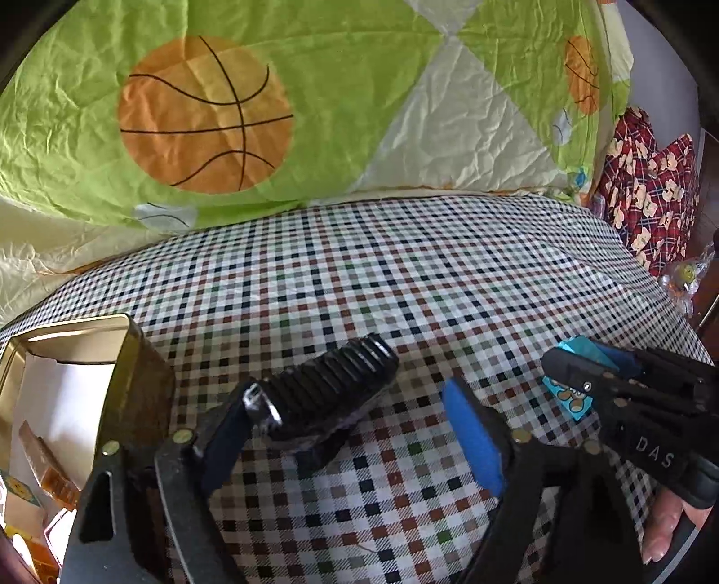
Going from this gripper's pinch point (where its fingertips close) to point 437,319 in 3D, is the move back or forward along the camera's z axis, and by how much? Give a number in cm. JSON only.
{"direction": "forward", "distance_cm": 5.0}

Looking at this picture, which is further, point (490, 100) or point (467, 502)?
point (490, 100)

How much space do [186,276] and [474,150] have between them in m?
0.343

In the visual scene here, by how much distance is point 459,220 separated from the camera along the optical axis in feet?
0.908

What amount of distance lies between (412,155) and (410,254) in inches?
4.74

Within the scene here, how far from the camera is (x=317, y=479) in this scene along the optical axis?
4.34 inches

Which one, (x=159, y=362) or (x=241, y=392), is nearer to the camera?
(x=241, y=392)

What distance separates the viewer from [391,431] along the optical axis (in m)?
0.128

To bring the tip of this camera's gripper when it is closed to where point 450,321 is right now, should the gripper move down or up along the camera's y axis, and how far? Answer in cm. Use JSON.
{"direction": "up", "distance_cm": 2.5}

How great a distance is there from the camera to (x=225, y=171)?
203mm

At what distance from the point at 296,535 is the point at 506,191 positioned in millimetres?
437

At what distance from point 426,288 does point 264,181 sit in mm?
173

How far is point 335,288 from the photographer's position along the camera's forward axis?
202 mm

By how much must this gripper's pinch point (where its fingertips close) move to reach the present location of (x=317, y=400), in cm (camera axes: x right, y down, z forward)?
(-1.2, -0.1, -3.6)

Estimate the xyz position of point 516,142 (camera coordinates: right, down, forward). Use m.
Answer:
(0.222, -0.222, 0.272)

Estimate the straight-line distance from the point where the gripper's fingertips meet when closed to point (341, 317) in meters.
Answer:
0.059

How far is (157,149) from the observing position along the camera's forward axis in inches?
6.32

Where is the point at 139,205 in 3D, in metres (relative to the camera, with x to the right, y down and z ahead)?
(-0.203, -0.098, 0.192)

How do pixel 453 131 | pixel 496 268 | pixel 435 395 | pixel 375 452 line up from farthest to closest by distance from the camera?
1. pixel 453 131
2. pixel 496 268
3. pixel 435 395
4. pixel 375 452

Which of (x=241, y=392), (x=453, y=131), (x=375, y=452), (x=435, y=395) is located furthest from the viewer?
(x=453, y=131)

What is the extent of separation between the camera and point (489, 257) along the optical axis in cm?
23.3

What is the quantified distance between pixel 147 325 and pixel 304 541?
0.187m

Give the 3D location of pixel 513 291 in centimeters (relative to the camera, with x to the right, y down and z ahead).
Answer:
(13.6, -1.3, 20.1)

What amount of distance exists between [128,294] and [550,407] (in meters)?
0.348

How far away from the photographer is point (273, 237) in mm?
250

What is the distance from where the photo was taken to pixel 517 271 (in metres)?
0.221

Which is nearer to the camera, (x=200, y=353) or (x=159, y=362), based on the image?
(x=159, y=362)
